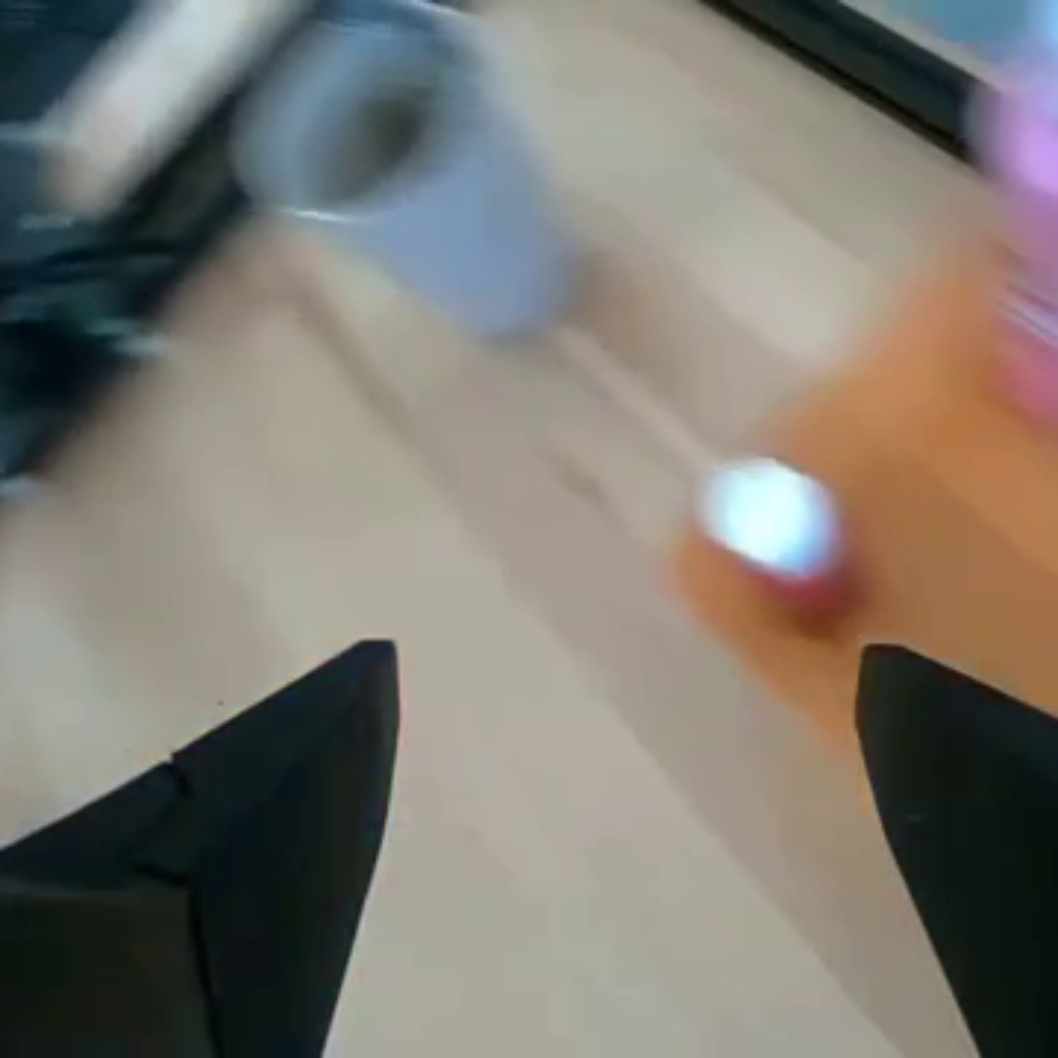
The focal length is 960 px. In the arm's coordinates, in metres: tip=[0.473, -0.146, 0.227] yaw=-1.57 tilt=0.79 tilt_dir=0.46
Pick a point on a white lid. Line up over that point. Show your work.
White lid: at (771, 518)
Spot straight below the gripper: (874, 790)
Error right in the picture ≈ -0.009 m
Error up in the picture ≈ 0.063 m
Picture right, in the arm's axes = (cos(yaw), sin(yaw)) = (cos(-1.57), sin(-1.57)) = (0.001, -1.000)
Picture up, in the arm's axes = (-sin(yaw), cos(yaw)) = (1.000, 0.001)
Move = error right * picture right + error up * picture up = -0.009 * (0.001, -1.000) + 0.063 * (1.000, 0.001) = (0.063, 0.009) m
New position = tip + move = (0.473, -0.146) + (0.063, 0.009) = (0.536, -0.137) m
Distance to move = sqrt(0.063^2 + 0.009^2) = 0.064 m
Lined up before the move (within 0.02 m)? 0.064 >= 0.02, so no
